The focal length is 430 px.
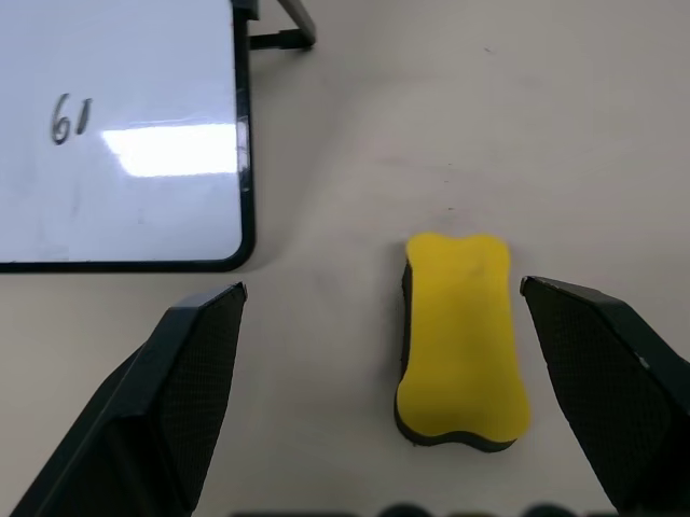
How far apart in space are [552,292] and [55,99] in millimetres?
183

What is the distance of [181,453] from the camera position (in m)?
0.066

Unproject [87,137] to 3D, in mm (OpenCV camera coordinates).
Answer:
(-96, -46, 161)

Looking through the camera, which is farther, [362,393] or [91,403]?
[362,393]

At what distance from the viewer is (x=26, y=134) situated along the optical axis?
16.4cm

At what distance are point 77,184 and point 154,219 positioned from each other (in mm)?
34

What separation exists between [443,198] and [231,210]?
0.086m

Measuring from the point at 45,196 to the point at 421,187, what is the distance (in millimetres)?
151

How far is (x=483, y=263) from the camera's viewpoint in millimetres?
146

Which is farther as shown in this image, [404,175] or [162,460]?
[404,175]

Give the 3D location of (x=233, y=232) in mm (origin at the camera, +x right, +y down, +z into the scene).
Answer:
(-39, -10, 157)

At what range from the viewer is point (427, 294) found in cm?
14.3

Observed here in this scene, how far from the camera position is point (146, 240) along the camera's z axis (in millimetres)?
163

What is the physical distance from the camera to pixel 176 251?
0.531 ft

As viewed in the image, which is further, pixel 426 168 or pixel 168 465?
pixel 426 168

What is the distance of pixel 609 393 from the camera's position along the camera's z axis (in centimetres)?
7.1

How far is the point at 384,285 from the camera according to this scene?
0.161 metres

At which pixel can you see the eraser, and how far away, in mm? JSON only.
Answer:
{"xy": [461, 336], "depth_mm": 135}
